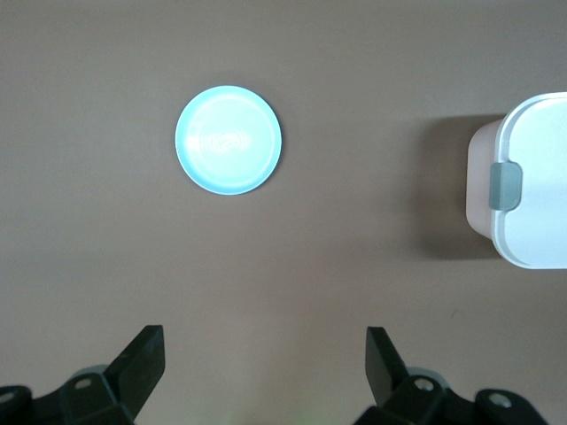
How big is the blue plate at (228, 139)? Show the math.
Physical size ≈ 18.6 cm
Opposite edges: (190, 102), (267, 179)
Size in pixels = sqrt((267 - 190)^2 + (179 - 102)^2) = 109 px
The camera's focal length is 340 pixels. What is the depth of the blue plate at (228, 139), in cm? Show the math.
Distance from the camera = focal length * physical size / size in pixels = 340 * 18.6 / 109 = 58.0 cm
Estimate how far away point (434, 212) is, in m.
0.619
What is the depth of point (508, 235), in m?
0.467
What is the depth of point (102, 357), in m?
0.682
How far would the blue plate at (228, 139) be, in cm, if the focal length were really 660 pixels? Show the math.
Distance from the camera = focal length * physical size / size in pixels = 660 * 18.6 / 109 = 112.6 cm
